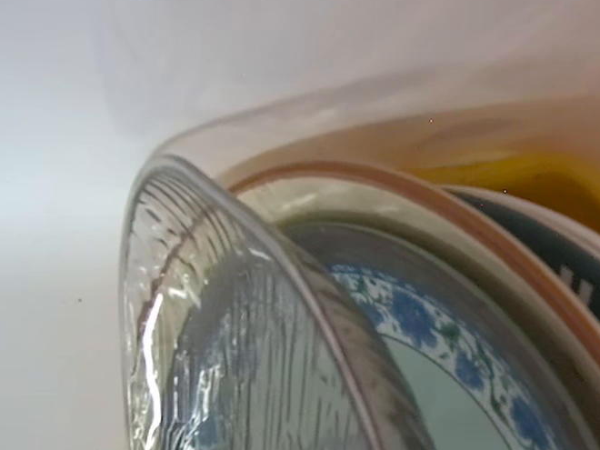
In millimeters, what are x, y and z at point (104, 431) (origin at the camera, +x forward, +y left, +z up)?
(202, 59, -61)

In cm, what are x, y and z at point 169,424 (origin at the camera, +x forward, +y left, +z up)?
(17.8, 3.5, -5.3)

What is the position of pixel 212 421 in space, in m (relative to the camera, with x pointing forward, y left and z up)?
(0.165, 0.022, -0.049)

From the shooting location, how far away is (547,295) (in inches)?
3.61

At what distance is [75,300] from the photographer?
0.662ft

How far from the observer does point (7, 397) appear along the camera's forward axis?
190 mm

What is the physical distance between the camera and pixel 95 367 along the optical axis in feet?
0.664

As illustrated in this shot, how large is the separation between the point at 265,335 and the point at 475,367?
0.051 metres

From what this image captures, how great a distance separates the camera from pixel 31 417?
0.192 metres

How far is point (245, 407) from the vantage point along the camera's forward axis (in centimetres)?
15.3

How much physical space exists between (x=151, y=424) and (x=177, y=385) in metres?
0.017

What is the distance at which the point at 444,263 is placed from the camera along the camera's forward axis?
11.1 centimetres

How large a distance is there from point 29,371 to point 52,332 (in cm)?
1.2

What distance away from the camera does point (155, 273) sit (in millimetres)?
174

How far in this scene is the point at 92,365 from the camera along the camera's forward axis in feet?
0.661
